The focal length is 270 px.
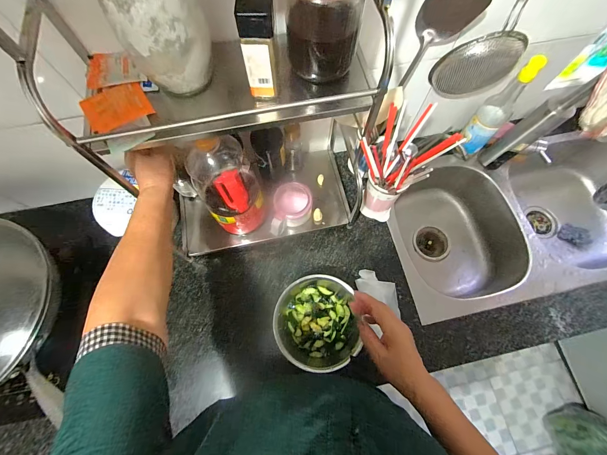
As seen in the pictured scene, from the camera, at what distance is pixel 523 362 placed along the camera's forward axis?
4.493 ft

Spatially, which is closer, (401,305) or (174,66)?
(174,66)

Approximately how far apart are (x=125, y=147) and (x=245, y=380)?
483 mm

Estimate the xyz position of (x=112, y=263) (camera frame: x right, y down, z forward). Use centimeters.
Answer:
(-24.2, 4.6, 34.5)

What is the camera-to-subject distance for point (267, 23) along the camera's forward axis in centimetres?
28.7

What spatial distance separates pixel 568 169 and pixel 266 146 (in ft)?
3.419

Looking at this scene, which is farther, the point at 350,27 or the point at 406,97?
the point at 406,97

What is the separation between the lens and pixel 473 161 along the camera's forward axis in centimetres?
76.0

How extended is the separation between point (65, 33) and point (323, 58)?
0.341m

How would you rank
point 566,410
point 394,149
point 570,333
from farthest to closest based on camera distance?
point 566,410 > point 570,333 > point 394,149

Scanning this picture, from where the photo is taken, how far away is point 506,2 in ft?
1.420

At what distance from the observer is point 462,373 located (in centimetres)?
137.2

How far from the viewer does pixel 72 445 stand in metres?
0.216

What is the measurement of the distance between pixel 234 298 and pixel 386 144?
46.6cm

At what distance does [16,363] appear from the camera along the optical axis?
44.7 cm

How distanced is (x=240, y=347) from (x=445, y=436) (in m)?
0.400

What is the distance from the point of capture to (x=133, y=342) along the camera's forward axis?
0.289 meters

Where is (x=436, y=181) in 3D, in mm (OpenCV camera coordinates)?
(431, -149, 883)

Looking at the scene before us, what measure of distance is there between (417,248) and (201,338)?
2.150 ft

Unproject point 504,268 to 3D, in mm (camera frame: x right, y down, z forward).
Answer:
(541, 110, 730)

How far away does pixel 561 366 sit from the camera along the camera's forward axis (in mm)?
1358

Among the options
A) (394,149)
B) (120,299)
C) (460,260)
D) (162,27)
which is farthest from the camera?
(460,260)

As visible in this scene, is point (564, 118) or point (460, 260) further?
point (460, 260)
